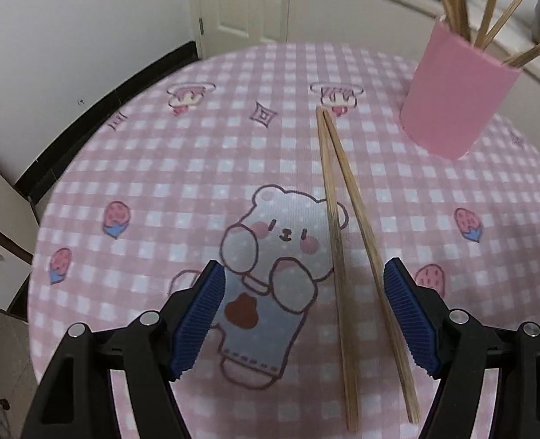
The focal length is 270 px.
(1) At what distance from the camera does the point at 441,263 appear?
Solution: The depth is 16.4 cm.
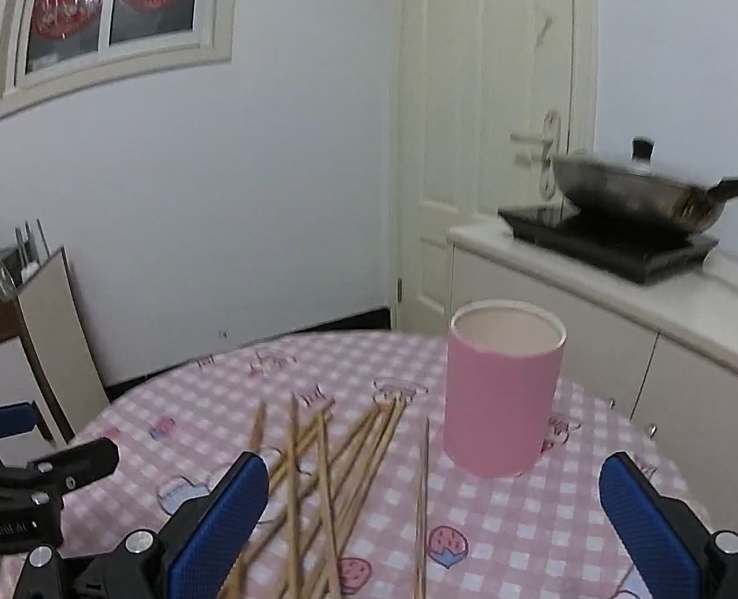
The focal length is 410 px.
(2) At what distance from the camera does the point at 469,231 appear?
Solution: The depth is 68.2 cm.
